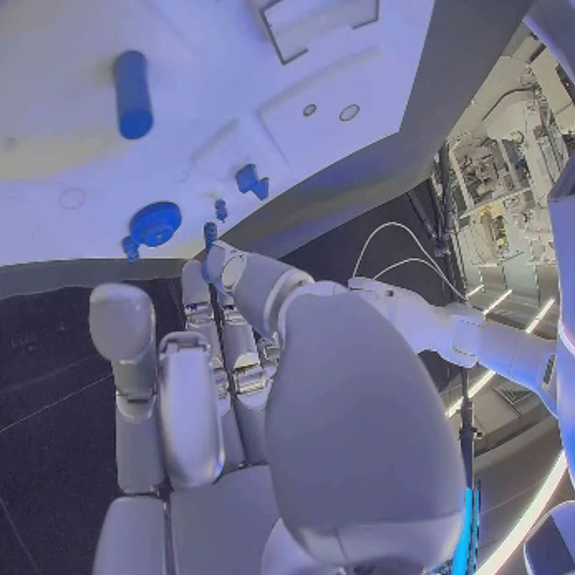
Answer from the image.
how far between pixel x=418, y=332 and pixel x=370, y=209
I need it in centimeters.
42.4
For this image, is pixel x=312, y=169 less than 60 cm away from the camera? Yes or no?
yes
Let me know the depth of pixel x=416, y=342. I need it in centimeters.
35.9
